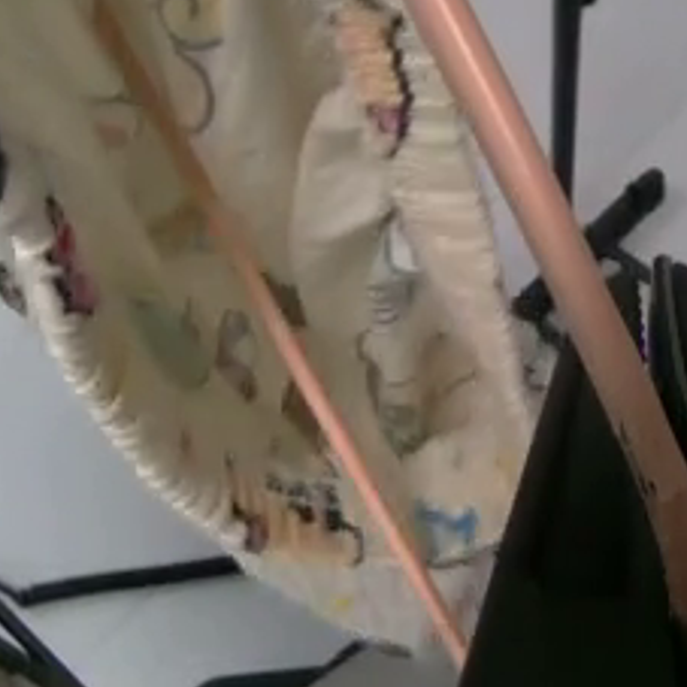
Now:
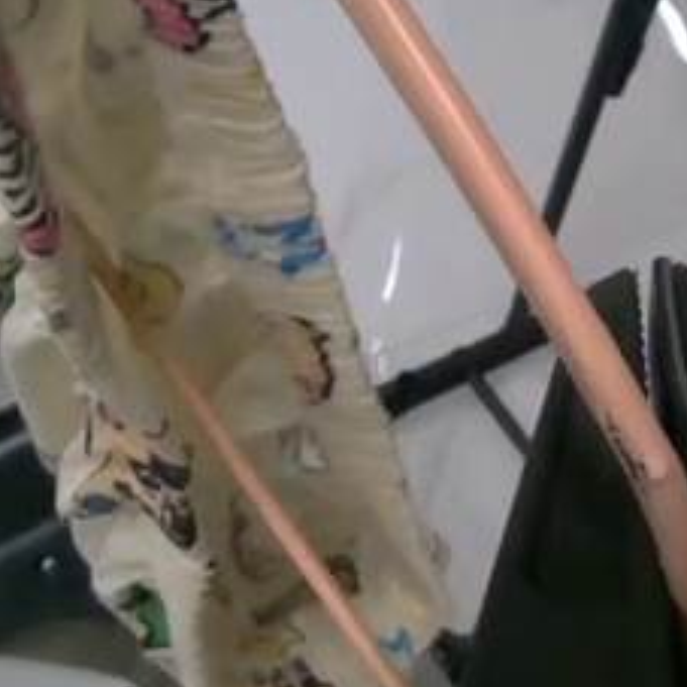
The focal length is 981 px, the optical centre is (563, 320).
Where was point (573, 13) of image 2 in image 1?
out of view
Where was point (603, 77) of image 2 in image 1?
out of view
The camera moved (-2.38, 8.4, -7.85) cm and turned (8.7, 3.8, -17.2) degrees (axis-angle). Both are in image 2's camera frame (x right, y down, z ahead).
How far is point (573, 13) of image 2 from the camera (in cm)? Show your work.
Same point in image 1: out of view, so can't triangulate
Depth ≈ 174.6 cm
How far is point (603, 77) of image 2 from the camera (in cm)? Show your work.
Same point in image 1: out of view, so can't triangulate
Depth ≈ 91.5 cm
